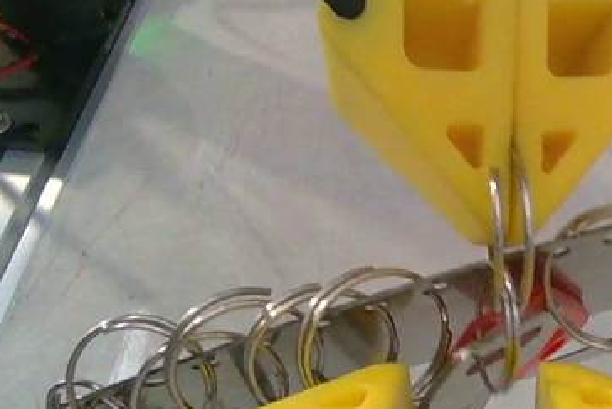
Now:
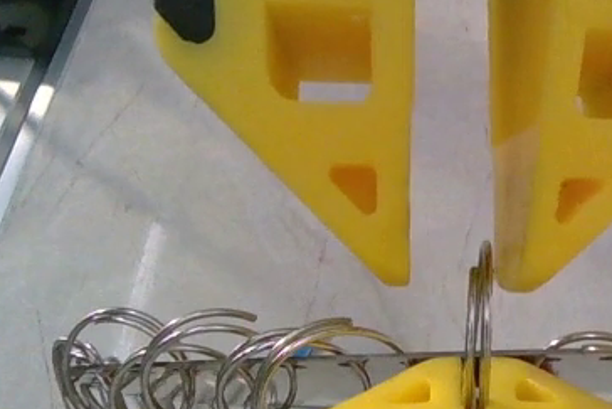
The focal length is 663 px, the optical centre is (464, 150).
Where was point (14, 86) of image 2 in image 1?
[24, 180]
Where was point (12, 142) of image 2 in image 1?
[19, 235]
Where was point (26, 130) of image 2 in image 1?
[33, 223]
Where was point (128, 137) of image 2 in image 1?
[133, 228]
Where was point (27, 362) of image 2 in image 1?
out of view
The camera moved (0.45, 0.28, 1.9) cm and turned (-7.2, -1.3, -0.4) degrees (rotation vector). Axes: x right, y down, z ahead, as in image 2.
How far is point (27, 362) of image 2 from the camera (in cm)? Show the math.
Match in image 1: out of view, so can't triangulate
Depth ≈ 28.1 cm
